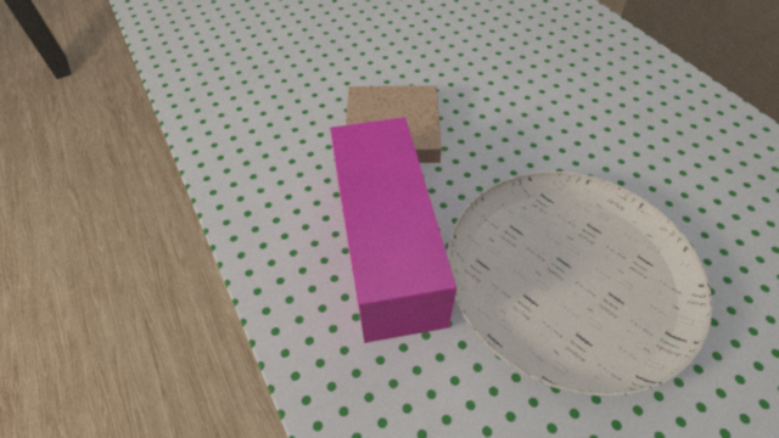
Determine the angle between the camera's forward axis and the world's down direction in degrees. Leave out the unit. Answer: 36
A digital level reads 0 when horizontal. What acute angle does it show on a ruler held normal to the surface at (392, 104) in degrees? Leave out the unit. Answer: 90
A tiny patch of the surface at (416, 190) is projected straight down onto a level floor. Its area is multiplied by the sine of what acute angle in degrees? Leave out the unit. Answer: 90
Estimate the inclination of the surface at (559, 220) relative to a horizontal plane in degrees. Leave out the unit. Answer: 0
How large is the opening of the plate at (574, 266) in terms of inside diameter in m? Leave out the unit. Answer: 0.22
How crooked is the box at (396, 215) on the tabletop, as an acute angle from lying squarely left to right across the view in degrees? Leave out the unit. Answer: 79
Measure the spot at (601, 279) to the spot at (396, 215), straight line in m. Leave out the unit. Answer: 0.20
